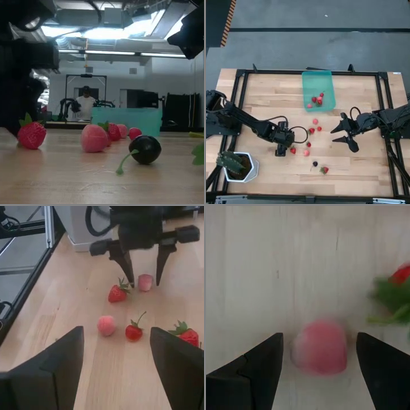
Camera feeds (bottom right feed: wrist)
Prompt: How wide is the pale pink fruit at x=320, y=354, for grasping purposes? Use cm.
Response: roughly 3.0 centimetres

